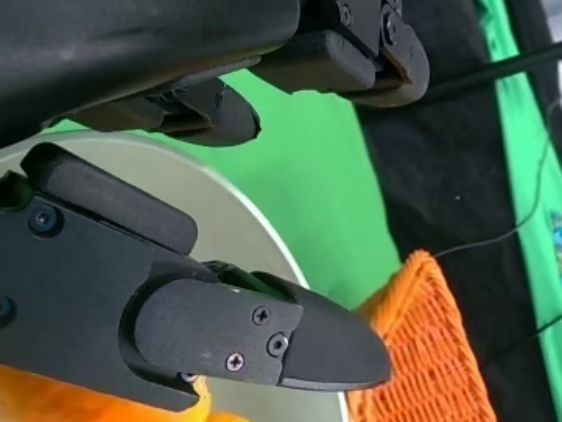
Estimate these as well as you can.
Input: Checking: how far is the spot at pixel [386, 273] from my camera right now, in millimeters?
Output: 561 millimeters
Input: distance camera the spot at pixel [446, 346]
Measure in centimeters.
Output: 43.7 centimeters
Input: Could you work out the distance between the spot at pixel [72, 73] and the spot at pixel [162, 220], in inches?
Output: 1.5 inches
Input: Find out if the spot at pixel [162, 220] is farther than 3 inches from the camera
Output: Yes
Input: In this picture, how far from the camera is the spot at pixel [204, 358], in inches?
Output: 3.9 inches
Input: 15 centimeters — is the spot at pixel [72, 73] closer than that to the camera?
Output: Yes
